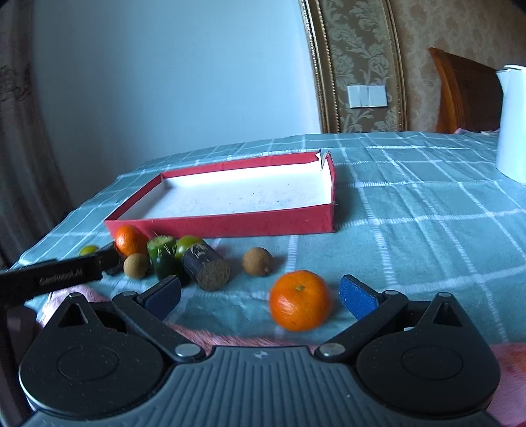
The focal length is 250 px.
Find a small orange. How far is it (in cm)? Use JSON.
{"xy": [300, 301], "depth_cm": 14.9}
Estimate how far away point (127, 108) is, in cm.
83.5
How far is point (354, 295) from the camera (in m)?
0.11
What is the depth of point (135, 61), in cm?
75.0
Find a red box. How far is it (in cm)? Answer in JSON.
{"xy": [282, 194], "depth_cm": 35.6}
